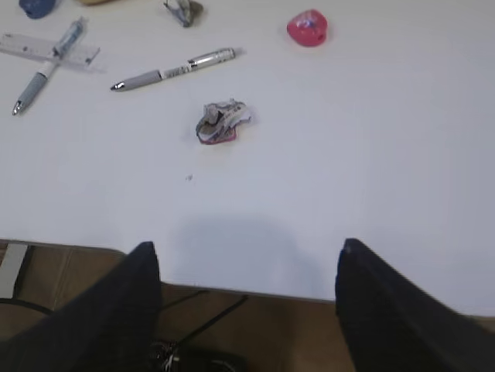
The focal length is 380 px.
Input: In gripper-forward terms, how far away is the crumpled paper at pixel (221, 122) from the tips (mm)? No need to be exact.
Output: 242
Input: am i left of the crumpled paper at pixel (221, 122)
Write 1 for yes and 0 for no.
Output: 0
